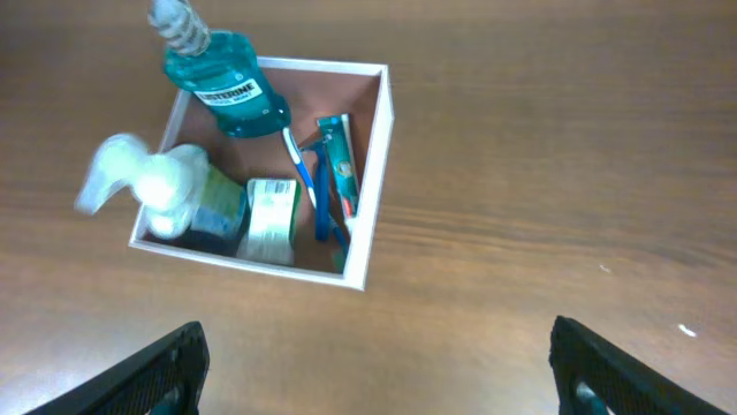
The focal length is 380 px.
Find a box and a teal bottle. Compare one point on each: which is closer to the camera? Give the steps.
Box: pixel (328, 88), depth ≈ 37.8 cm
Teal bottle: pixel (211, 65), depth ≈ 31.0 cm
Comparison: 31.0 < 37.8
Answer: teal bottle
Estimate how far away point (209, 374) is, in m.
0.087
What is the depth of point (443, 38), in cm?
43.7
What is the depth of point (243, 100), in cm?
36.4
